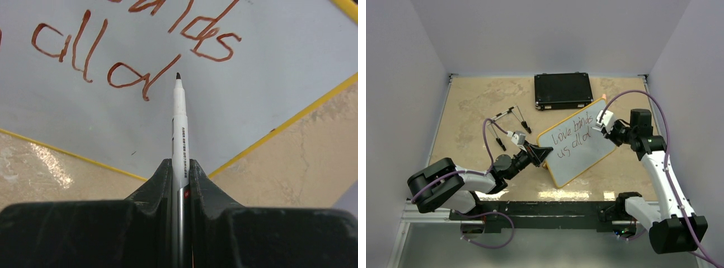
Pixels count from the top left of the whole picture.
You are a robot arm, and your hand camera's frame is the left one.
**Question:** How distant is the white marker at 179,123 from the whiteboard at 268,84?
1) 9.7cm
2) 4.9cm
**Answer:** 1

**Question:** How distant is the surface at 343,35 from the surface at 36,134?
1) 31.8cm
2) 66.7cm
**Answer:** 1

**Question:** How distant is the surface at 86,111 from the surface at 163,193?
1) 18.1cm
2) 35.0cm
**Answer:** 1

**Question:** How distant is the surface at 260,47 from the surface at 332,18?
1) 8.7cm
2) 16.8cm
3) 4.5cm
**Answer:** 3

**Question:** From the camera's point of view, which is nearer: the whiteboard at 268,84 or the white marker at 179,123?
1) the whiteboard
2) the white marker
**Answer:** 2

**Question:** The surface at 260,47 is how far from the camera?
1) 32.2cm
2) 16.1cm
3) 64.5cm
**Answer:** 2

